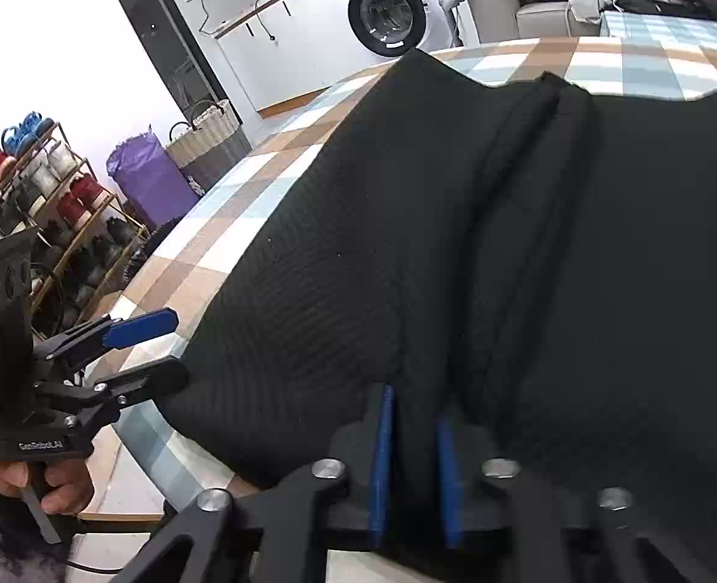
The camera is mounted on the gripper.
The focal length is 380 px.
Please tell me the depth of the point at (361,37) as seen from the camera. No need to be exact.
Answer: around 2238 mm
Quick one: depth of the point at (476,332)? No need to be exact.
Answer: around 144 mm
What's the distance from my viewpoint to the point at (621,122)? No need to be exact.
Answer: around 203 mm
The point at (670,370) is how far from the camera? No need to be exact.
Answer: around 105 mm
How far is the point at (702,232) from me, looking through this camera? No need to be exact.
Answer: around 130 mm
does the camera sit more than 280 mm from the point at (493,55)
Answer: yes
